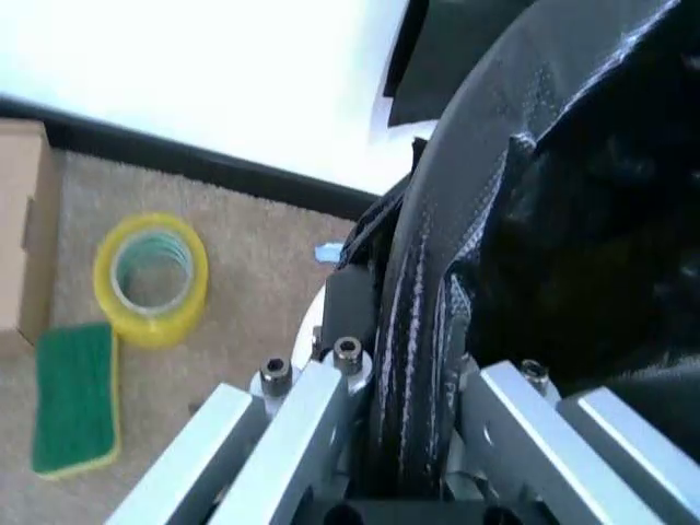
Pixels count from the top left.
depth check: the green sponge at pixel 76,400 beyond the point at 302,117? no
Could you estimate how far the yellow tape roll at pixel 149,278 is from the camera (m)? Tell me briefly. About 0.452 m.
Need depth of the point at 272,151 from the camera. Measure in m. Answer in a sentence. It's 0.494 m away.
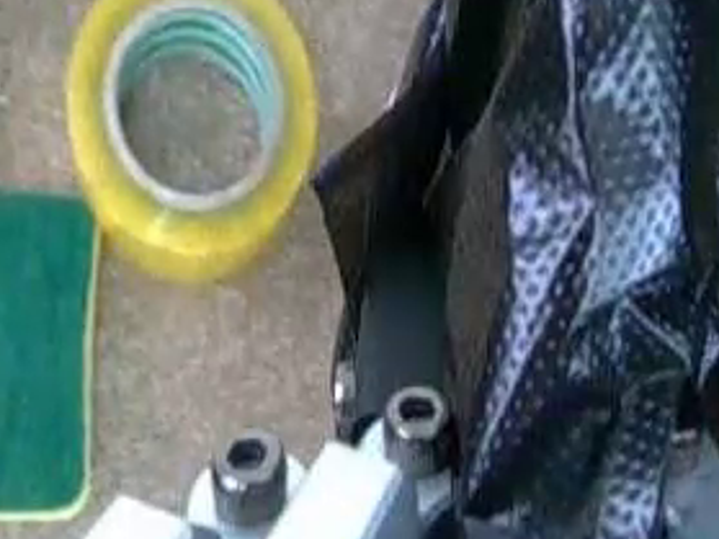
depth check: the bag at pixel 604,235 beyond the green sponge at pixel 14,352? no
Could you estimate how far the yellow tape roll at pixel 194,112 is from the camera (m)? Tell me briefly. About 0.461 m.
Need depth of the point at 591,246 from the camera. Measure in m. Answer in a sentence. It's 0.086 m away.
